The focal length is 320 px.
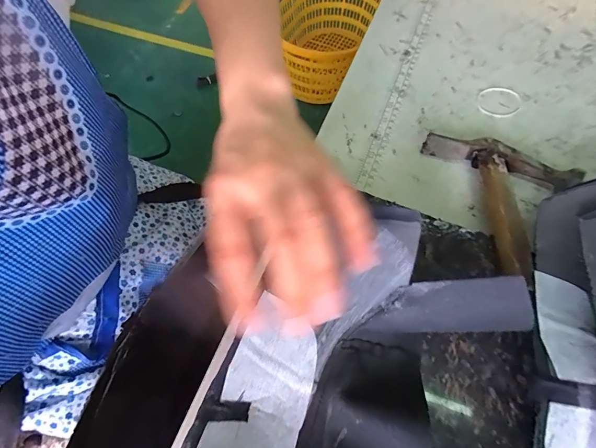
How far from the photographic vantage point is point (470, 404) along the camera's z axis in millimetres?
226

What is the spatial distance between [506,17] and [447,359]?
0.475m

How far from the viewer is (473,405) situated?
0.740 ft

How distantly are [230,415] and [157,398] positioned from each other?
0.524 feet

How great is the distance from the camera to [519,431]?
0.219m

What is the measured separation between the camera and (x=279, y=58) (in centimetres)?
24.4

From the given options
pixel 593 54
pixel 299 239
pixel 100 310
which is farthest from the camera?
pixel 593 54

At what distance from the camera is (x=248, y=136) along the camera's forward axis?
0.200m

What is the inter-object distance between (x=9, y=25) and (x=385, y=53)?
0.381 metres

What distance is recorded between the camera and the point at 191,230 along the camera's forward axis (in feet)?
1.275

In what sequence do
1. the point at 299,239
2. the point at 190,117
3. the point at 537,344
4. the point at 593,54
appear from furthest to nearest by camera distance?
1. the point at 190,117
2. the point at 593,54
3. the point at 537,344
4. the point at 299,239

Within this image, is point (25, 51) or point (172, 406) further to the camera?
point (172, 406)

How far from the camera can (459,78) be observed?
38.5cm

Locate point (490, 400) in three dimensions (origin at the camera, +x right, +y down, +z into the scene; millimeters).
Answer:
(136, 125, 226)

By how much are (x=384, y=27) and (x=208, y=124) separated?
3.546ft

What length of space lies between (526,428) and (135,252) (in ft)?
1.196

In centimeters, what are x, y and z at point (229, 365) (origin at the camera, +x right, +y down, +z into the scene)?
(-4.5, 9.3, 21.1)

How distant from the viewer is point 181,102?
135.3 centimetres

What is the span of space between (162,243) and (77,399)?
0.167m

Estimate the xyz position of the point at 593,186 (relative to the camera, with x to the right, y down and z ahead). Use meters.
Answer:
(0.240, -0.031, 0.261)

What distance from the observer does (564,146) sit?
350 millimetres

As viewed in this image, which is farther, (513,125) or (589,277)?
(513,125)

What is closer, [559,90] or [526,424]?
[526,424]
